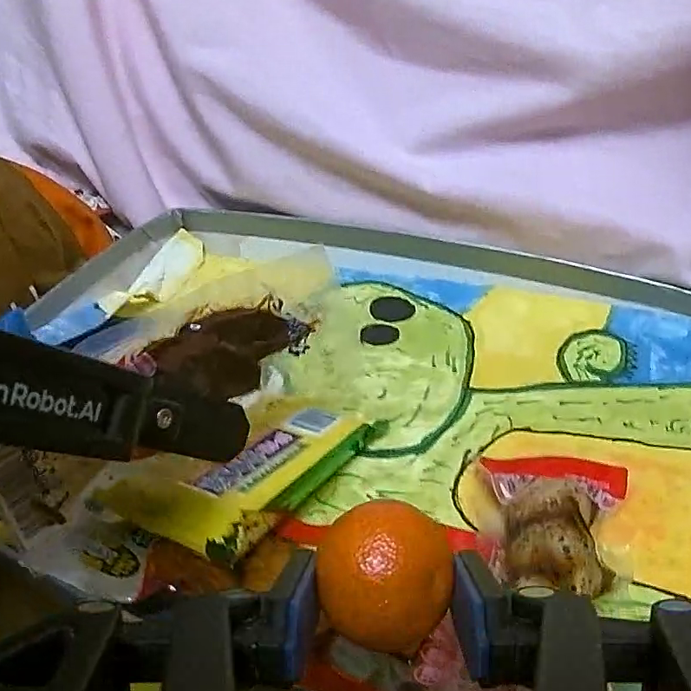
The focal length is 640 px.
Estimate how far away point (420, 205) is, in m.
0.327
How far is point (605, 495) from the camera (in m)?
0.220
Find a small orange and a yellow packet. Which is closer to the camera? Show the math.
Small orange: pixel (386, 574), depth: about 12.6 cm
Yellow packet: pixel (217, 511), depth: about 19.0 cm
Comparison: 12.6 < 19.0
Answer: small orange
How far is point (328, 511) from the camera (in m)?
0.225
